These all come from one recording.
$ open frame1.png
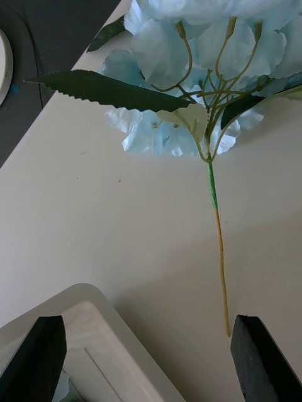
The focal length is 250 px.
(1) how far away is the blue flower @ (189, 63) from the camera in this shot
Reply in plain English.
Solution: Maybe 15.4 cm.
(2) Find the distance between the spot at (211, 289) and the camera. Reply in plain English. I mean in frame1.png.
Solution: The camera is 25.0 cm from the spot at (211, 289).
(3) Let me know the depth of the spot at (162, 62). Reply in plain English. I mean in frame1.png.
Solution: Roughly 15.1 cm.
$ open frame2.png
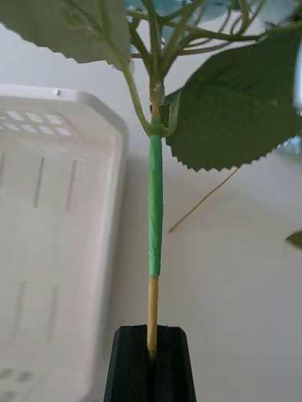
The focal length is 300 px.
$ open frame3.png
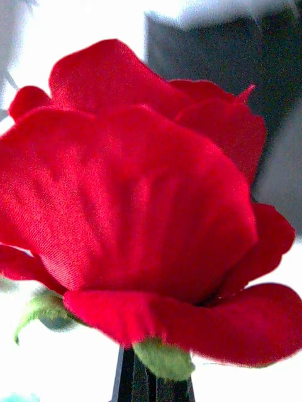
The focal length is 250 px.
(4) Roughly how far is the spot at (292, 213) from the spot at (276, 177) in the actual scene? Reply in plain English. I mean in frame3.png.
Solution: About 8.9 cm, straight-line.
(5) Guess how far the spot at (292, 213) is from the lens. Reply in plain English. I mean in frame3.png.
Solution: It's about 45.4 cm away.
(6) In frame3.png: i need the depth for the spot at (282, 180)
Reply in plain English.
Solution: Roughly 49.8 cm from the viewpoint.
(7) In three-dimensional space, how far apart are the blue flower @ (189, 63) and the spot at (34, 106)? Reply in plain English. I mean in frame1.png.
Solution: approx 135.8 cm
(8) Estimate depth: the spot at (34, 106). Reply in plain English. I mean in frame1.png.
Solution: About 128.6 cm.
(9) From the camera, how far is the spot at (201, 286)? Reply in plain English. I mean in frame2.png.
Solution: Its depth is about 41.7 cm.
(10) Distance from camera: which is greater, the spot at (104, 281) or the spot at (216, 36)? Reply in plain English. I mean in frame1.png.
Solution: I'd go with the spot at (104, 281).
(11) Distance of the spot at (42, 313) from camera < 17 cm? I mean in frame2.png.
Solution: No
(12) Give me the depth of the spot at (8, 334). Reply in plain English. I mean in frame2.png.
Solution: It's roughly 41.4 cm from the lens.
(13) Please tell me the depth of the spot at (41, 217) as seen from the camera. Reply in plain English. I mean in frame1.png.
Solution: About 32.5 cm.
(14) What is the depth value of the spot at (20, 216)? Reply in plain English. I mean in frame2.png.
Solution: Depth: 43.0 cm.
